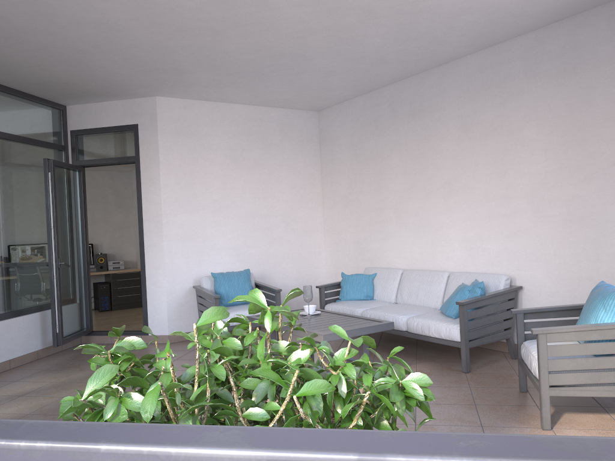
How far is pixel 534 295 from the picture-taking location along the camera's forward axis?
15.6 feet

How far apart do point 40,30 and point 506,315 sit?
14.8ft

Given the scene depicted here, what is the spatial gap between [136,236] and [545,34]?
27.6 feet

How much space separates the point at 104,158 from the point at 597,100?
206 inches

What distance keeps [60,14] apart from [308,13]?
1.80m

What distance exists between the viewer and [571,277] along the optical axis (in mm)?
4473

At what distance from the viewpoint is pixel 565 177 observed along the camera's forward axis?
14.7 ft

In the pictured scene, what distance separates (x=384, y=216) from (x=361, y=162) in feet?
2.60

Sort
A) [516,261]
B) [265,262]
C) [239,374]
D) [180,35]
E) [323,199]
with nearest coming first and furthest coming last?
[239,374] → [180,35] → [516,261] → [265,262] → [323,199]

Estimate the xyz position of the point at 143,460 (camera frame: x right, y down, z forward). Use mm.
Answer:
(-128, 179, 415)

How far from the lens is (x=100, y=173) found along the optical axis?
10.5 m

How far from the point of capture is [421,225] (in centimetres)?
589

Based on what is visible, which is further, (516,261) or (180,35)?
(516,261)

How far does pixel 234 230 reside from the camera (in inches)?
265

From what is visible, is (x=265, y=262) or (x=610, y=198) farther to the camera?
(x=265, y=262)

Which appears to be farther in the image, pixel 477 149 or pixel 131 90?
pixel 131 90

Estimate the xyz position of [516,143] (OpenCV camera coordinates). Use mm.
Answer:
(1903, -797, 4857)

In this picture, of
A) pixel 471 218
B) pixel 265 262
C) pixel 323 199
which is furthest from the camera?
pixel 323 199

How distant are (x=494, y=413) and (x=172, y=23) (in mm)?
3651

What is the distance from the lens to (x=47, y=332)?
19.4 feet

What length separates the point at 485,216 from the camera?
17.0ft

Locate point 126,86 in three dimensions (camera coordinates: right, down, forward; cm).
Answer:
(-195, -156, 575)

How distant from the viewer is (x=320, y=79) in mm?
5865
